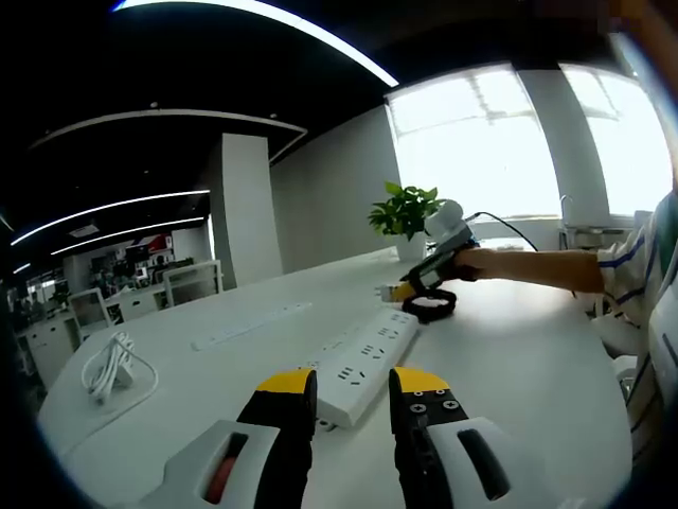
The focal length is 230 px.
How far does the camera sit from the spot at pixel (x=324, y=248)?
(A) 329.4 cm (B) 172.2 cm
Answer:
(A)
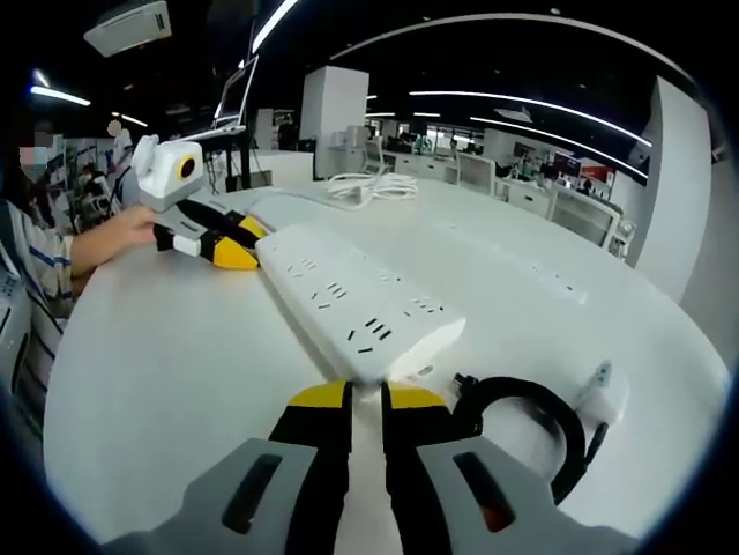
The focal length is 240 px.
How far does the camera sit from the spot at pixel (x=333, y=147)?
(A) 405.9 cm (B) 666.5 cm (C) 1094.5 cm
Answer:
(A)
